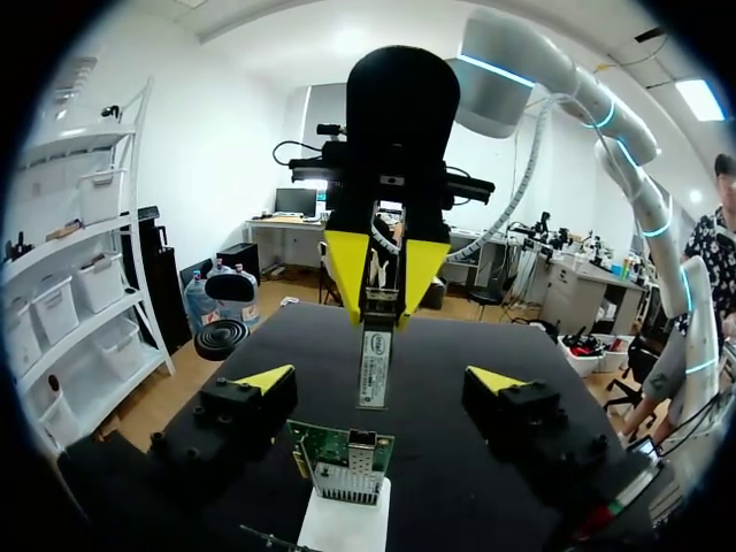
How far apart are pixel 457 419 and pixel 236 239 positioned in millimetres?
2718

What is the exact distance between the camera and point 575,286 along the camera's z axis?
1.342 meters

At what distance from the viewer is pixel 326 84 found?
2.413 meters

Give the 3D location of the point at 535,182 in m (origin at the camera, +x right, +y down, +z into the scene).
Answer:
(1.963, -1.242, 2.388)

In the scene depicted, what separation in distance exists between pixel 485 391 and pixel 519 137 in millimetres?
3364

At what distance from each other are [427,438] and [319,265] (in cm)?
309.6

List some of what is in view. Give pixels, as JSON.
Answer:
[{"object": "optical module", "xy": [373, 357]}]

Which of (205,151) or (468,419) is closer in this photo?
(468,419)

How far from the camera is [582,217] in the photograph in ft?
7.572

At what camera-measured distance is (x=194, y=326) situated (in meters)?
1.484

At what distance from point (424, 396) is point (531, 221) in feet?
9.928

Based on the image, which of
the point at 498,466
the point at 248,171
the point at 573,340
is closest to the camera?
the point at 498,466

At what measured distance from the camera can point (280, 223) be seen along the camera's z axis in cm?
235.2

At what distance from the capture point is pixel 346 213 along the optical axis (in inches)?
5.44

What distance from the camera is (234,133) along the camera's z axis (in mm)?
1855

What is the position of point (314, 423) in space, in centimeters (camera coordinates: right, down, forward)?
(-8.5, 18.7, 27.0)

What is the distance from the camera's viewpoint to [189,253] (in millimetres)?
1671

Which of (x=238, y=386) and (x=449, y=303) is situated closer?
(x=238, y=386)
